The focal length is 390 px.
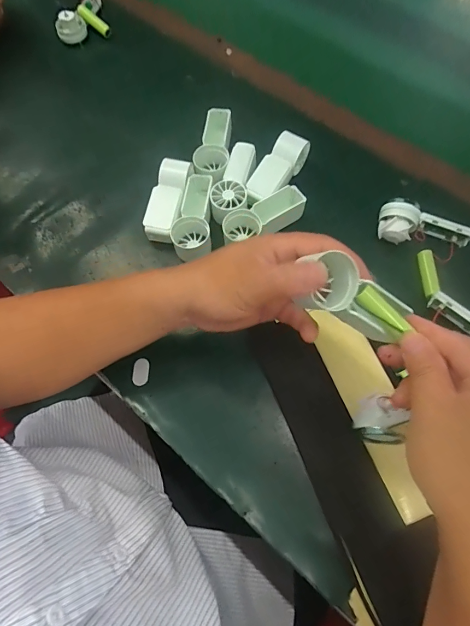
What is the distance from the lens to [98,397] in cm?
53.8

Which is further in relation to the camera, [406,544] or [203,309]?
[406,544]

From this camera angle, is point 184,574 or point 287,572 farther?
point 287,572

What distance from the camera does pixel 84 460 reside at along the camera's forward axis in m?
0.392

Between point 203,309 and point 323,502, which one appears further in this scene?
point 323,502

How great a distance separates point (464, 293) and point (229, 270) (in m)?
0.274

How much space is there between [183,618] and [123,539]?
0.238 feet

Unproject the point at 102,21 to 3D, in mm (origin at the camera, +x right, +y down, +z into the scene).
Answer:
(-185, -408, 551)

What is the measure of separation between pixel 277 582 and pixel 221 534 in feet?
0.292

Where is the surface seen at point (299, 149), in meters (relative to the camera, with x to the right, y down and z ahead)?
(0.070, -0.179, 0.432)

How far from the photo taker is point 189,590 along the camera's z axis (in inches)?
12.69

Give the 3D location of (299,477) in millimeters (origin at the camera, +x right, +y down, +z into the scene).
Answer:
(57, 145, 347)

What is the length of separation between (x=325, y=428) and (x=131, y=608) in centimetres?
22.5

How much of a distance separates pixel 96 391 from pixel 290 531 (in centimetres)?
32.5

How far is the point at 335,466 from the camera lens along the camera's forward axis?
392 millimetres

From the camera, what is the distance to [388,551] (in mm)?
356

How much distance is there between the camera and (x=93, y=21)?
554 mm

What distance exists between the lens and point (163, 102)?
0.685m

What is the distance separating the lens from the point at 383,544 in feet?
1.179

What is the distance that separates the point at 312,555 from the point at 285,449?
0.275 ft

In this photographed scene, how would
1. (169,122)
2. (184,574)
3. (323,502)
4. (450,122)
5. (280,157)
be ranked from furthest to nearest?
(169,122), (450,122), (280,157), (323,502), (184,574)

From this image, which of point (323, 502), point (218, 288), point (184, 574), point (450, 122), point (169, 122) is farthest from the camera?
point (169, 122)

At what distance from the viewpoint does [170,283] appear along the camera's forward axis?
0.947 feet
